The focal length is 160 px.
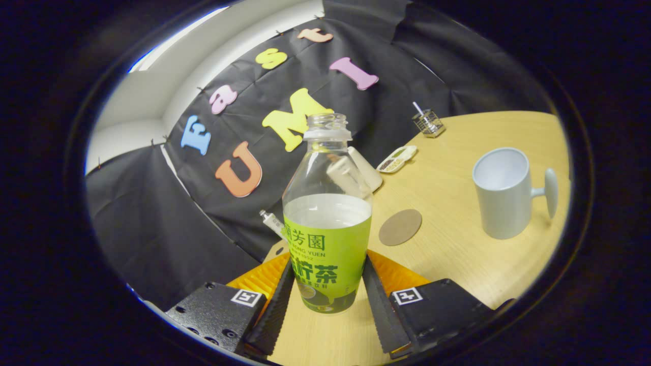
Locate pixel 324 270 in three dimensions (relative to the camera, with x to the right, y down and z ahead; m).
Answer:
(-0.004, 0.059, 0.087)

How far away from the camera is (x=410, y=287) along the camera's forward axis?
0.224 feet

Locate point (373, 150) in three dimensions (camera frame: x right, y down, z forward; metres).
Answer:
(0.212, -0.202, 0.775)

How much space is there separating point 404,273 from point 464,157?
371 millimetres

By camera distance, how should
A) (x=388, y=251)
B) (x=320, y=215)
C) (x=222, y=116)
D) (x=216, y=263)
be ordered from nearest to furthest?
(x=320, y=215) < (x=388, y=251) < (x=216, y=263) < (x=222, y=116)

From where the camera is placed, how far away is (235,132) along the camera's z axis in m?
0.795

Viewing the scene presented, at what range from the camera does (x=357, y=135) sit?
0.764 m

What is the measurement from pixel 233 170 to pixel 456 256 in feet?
3.344

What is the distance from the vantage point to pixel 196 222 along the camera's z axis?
693 millimetres

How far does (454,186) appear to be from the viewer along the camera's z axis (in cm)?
25.4

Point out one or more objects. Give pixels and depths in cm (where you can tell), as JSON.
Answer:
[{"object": "counter", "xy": [457, 254], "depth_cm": 14.6}, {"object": "bottle", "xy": [327, 218], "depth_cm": 8.5}, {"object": "grey cup", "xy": [501, 195]}, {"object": "round brown coaster", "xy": [400, 227], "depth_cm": 29.1}]

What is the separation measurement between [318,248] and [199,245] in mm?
956

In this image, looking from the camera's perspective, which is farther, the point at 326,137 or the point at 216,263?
the point at 216,263

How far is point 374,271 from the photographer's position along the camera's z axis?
9.3cm

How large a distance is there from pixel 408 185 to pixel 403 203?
7.6 centimetres

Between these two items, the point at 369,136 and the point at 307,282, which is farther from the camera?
the point at 369,136

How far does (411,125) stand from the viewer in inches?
28.73

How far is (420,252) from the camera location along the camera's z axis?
203 millimetres
